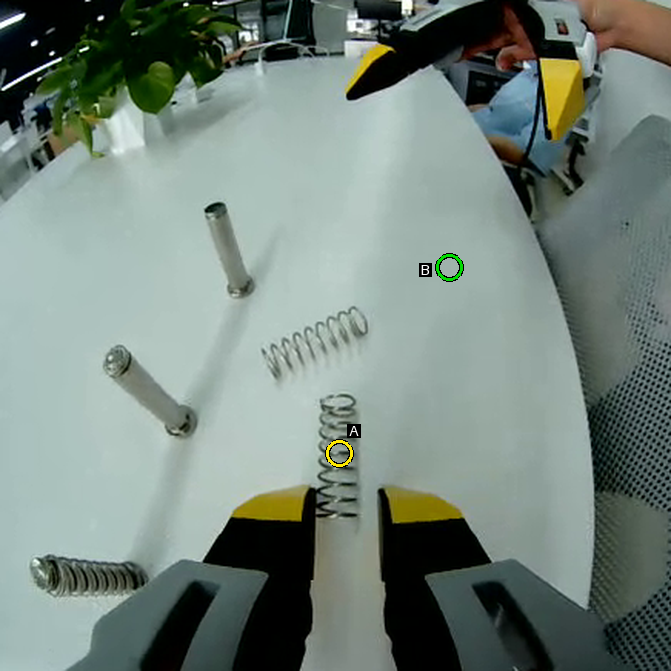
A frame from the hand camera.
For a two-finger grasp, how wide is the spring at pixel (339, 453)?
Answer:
Around 0.017 m, I'd say.
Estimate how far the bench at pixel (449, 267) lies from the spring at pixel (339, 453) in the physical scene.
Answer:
Just about 0.137 m.
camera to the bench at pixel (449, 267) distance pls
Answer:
Estimated at 0.197 m.
